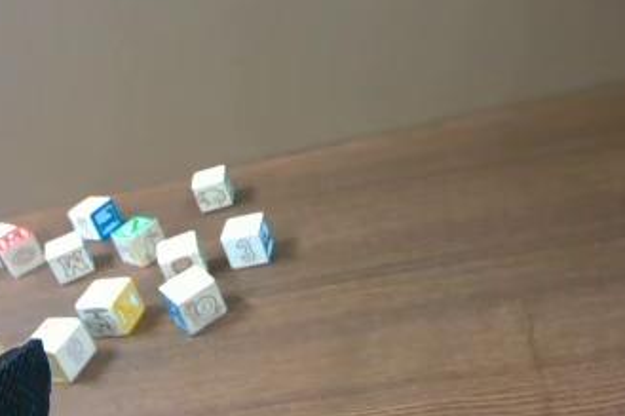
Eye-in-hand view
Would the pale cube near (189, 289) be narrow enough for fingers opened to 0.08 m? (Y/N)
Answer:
Y
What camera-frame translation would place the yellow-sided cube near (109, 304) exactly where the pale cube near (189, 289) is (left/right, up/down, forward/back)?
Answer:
Right: 0.057 m, up: 0.013 m and back: 0.009 m
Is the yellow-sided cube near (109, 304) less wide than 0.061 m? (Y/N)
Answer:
Y
